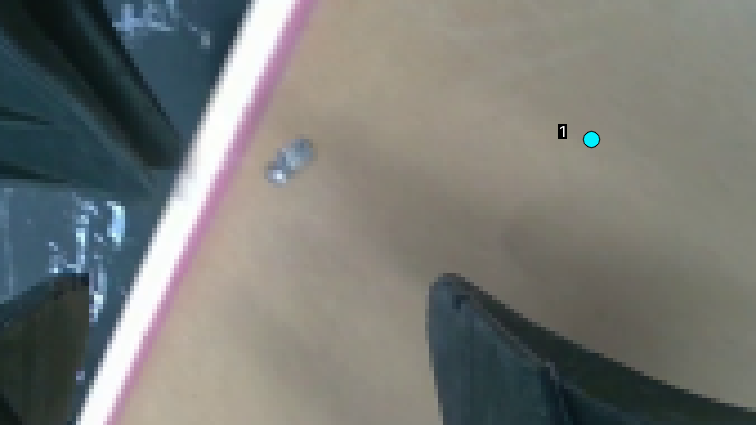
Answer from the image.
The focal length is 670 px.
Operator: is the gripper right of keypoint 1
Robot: No
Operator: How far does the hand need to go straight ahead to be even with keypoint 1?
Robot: ~0.029 metres
